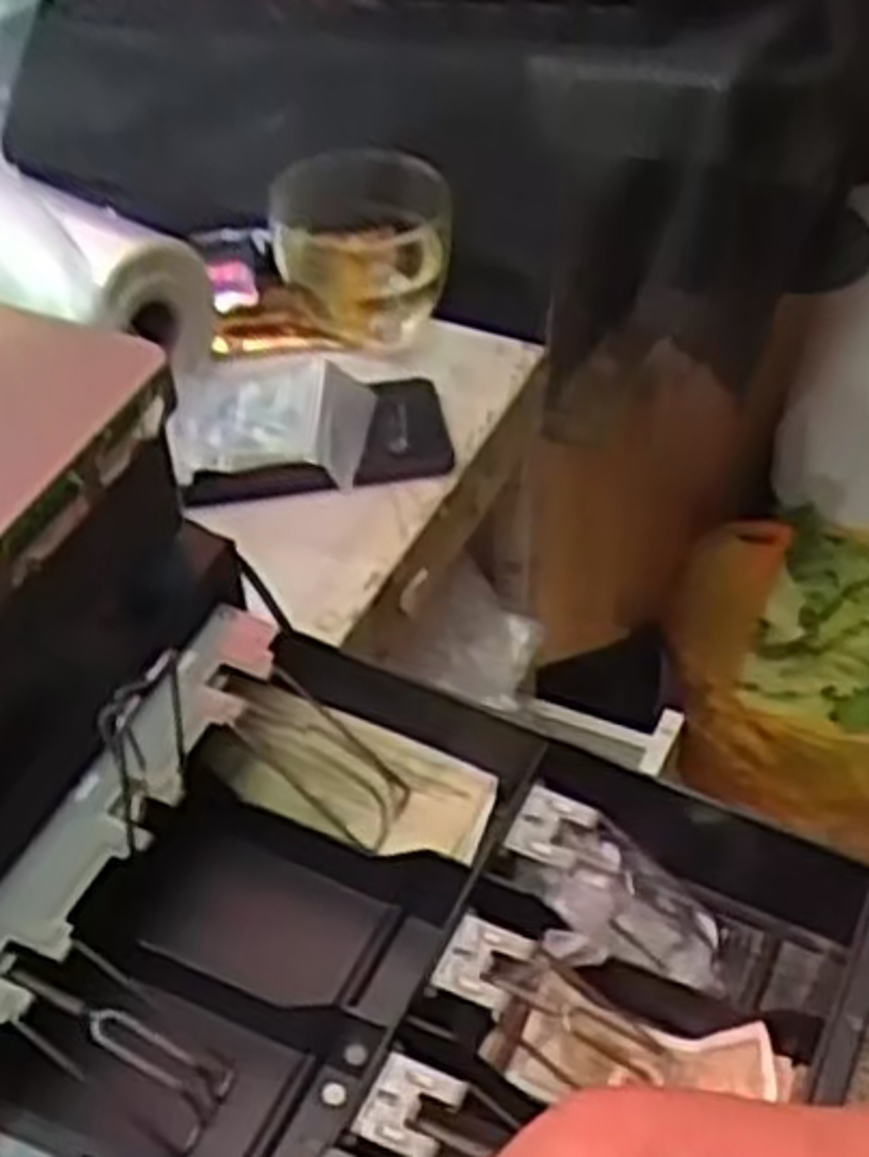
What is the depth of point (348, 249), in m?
0.781
